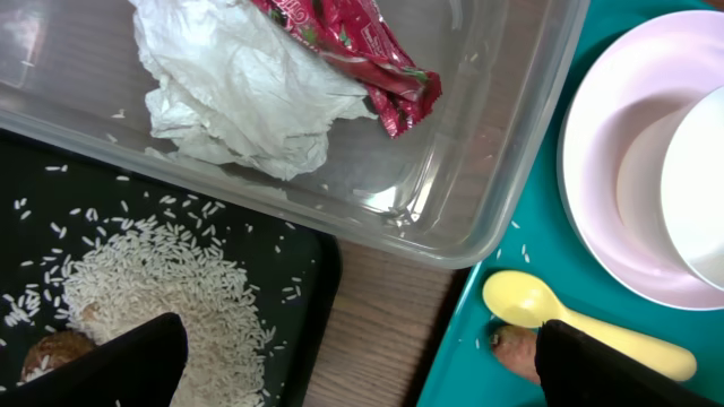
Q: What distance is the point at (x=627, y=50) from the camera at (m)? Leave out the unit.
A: 0.222
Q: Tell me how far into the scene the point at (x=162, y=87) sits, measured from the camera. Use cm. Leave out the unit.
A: 18.7
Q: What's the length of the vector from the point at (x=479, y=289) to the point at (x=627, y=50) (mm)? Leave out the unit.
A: 173
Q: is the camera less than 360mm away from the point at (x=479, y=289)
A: yes
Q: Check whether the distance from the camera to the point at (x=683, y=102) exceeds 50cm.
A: no
